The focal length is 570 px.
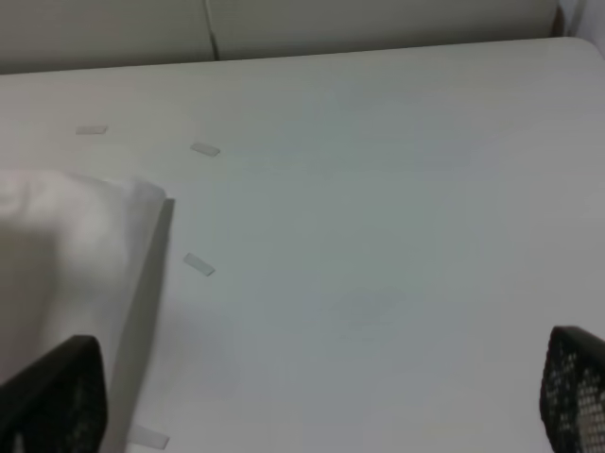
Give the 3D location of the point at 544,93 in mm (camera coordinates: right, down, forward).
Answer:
(233, -131, 550)

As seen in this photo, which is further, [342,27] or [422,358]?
[342,27]

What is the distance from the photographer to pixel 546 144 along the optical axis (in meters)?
0.501

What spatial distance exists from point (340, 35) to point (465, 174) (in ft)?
0.844

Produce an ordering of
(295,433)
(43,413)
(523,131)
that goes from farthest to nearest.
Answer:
(523,131)
(295,433)
(43,413)

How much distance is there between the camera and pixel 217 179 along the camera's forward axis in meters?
0.503

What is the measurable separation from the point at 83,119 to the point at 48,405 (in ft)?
1.750

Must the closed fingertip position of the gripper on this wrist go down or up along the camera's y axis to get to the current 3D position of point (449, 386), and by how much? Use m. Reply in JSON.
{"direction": "down", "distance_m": 0.066}

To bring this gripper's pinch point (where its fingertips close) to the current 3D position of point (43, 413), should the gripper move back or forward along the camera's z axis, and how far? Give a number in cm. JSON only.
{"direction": "back", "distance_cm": 2.7}

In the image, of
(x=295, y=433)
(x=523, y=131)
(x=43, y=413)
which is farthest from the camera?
(x=523, y=131)

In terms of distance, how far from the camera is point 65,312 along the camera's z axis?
38.6 centimetres

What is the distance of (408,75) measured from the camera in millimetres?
588

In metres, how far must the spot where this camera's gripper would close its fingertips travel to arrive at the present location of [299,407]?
0.248

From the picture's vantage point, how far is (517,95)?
551 mm

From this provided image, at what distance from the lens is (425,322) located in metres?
0.389

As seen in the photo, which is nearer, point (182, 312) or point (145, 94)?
point (182, 312)

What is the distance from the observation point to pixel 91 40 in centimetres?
64.6

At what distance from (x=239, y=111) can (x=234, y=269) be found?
201 millimetres

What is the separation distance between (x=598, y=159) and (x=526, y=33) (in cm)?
23.8

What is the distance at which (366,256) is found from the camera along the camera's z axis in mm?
432

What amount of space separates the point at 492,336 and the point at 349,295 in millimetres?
99

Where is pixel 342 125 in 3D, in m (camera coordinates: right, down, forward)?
(0.040, -0.100, 0.541)

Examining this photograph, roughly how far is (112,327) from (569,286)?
315 millimetres

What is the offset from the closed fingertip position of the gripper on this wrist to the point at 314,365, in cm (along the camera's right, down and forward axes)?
(0.4, 5.8, 25.4)

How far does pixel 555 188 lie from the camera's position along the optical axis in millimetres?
465

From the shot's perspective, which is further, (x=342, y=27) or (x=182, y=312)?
(x=342, y=27)

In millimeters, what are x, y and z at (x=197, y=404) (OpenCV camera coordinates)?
(-65, 110, 361)
